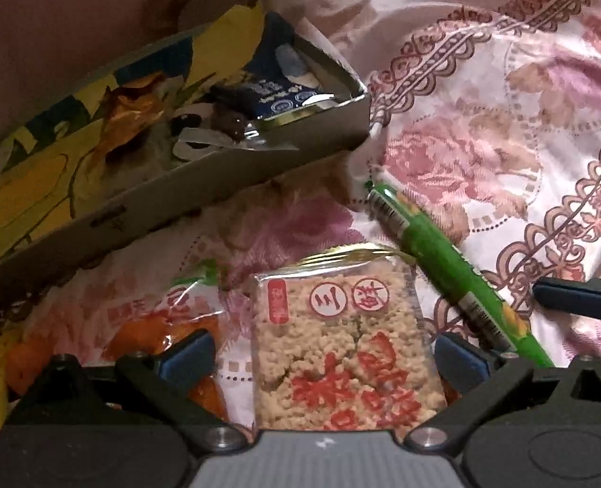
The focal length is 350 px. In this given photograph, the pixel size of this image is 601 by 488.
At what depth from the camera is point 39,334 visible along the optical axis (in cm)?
17.2

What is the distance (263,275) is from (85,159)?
219mm

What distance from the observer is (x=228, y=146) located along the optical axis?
0.181 m

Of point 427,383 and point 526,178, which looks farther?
point 526,178

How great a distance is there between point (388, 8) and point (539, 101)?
161mm

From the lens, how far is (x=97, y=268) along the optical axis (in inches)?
7.59

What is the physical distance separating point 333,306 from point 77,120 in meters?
0.350

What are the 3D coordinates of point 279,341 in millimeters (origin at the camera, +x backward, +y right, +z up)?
(-141, -9, -40)

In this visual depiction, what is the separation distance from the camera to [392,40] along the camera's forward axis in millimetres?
265

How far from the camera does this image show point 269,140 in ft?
0.603

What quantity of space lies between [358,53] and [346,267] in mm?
209

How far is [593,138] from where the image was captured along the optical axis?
0.618 ft

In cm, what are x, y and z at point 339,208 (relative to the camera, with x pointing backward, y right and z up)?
(-19.2, 2.2, 2.0)

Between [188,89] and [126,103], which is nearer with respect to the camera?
[126,103]

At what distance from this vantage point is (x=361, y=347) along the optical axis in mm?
138

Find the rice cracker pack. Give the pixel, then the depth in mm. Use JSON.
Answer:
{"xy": [341, 348], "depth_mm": 138}

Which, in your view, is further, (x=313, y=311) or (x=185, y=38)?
(x=185, y=38)

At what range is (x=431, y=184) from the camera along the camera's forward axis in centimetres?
20.7
